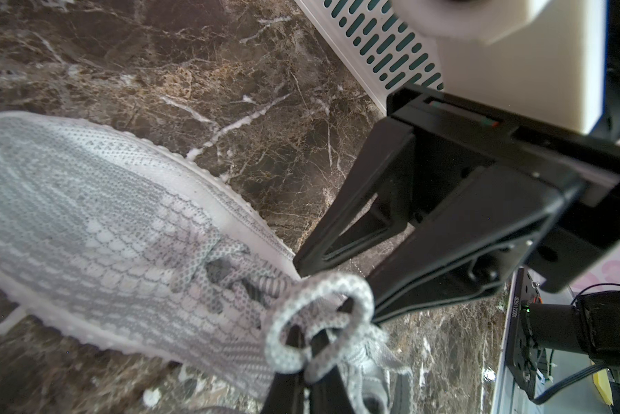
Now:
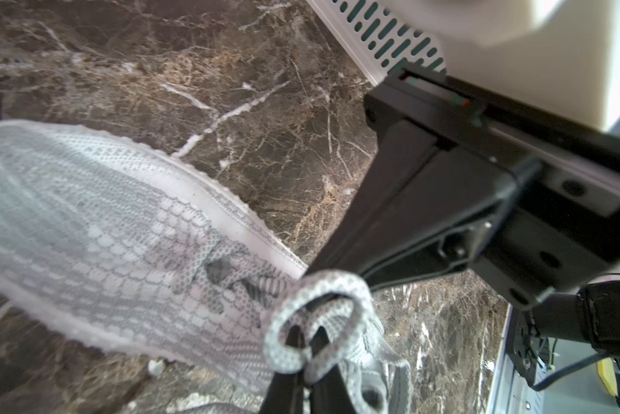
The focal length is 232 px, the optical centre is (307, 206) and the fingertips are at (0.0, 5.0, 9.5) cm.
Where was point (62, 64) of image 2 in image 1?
[57, 76]
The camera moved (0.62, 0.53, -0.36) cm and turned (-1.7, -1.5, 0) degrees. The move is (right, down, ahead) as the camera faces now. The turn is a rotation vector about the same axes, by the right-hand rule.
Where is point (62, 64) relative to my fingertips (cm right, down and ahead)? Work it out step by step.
In image 1: (57, 76)
Lens distortion: small
Without the rotation = (57, 76) rotated by (1.7, 1.5, 0) degrees = (66, 71)
Disparity in y = 71 - 64 = 7 px, too small to triangulate
Depth ~ 13.7 cm
Right of the camera ~ -14.5 cm
Down from the camera ~ -7.9 cm
From the fingertips = (right, down, depth) - fingertips = (-14.5, -7.9, 13.7) - (0.0, 5.0, 9.5) = (-14.5, -12.9, 4.2) cm
Would the fingertips close on that exact spot? no
